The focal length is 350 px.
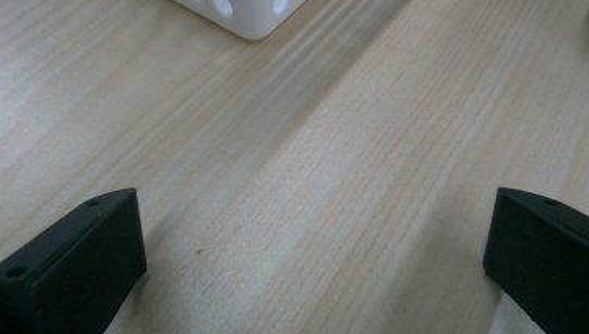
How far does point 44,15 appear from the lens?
0.141 meters

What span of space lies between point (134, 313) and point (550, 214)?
9.9 centimetres

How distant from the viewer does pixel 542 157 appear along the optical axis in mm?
117

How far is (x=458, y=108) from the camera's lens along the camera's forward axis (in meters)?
0.125

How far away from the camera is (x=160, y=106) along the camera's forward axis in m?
0.122

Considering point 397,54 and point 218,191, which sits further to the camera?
point 397,54

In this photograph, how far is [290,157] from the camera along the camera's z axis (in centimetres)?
11.4

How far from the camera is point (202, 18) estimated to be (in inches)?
5.62

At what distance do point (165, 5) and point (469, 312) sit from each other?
15.4cm

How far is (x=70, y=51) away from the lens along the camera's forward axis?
13.2 cm

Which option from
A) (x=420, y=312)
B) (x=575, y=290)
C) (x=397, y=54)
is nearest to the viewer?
(x=575, y=290)

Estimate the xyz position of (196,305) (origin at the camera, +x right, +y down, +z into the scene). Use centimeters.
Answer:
(-2.6, 3.7, 9.2)

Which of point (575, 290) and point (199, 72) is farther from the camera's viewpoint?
point (199, 72)

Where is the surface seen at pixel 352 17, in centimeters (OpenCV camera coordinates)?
(2.3, -6.1, 14.5)

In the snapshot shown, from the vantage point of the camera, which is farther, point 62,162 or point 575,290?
point 62,162

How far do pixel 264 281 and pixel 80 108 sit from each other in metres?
0.087

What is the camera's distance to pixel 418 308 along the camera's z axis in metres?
0.093

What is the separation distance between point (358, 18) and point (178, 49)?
2.87 inches

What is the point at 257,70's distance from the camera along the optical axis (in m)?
0.131

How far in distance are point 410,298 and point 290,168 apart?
51 millimetres

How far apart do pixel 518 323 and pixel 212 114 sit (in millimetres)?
109

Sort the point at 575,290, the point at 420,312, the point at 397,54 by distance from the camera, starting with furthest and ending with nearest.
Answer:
1. the point at 397,54
2. the point at 420,312
3. the point at 575,290

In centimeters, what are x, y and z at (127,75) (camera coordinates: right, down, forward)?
(-6.1, -3.3, 12.8)
